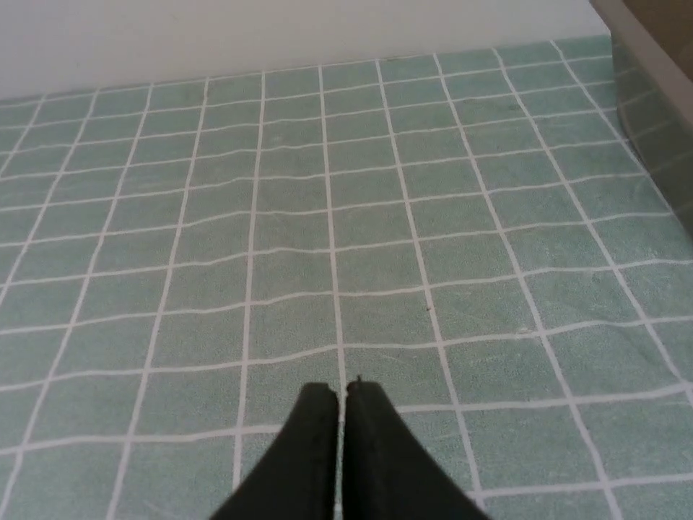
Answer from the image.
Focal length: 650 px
Which of pixel (528, 240) and pixel (121, 399) is the camera farther from?
Pixel (528, 240).
Which of pixel (577, 435) and pixel (649, 230) is the camera farther from?
Pixel (649, 230).
Which of pixel (681, 409) and pixel (687, 188) is the camera farther from?
Pixel (687, 188).
